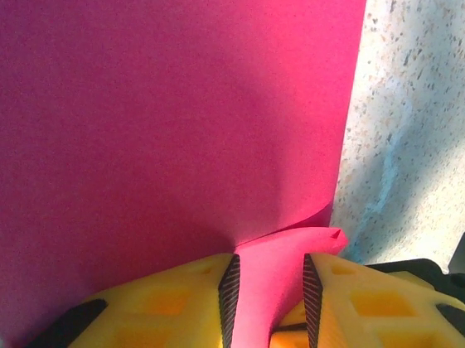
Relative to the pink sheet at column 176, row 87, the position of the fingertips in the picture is lower.
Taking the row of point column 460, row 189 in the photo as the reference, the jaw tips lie below it.
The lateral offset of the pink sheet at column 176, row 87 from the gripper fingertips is 0.02 metres left.
